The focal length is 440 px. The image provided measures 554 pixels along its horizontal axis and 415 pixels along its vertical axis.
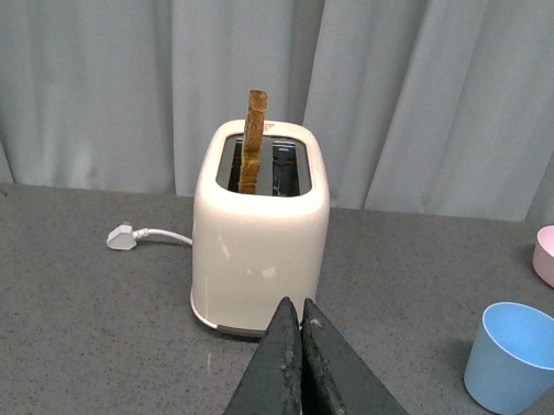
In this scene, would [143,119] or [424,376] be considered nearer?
[424,376]

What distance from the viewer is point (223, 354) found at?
1.448ft

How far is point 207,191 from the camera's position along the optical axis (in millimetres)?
397

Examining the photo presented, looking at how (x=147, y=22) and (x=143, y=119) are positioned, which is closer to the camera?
(x=147, y=22)

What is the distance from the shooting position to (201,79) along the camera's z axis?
621 mm

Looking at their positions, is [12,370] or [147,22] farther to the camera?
[147,22]

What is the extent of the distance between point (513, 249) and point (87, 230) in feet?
2.051

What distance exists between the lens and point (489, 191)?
0.711 m

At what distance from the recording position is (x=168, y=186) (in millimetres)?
720

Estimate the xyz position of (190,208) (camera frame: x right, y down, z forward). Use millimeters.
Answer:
(-136, 1, 687)

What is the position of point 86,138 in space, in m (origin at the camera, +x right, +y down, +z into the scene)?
(-0.301, -0.108, 0.680)

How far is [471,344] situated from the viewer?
1.607ft

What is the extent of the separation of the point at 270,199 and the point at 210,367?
7.09 inches

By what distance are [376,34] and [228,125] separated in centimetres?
23.9

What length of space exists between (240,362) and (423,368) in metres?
0.190

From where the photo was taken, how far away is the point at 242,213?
38.3 centimetres

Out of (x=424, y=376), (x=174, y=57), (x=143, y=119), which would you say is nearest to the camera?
(x=424, y=376)

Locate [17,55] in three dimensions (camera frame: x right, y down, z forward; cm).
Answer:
(-37.3, -21.9, 61.7)

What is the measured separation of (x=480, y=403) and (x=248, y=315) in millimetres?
235

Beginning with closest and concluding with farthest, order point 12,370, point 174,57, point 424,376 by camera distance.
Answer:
point 12,370, point 424,376, point 174,57

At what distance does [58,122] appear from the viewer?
26.37 inches

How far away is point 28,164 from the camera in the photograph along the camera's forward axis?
70.1cm

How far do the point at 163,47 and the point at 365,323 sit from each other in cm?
45.5
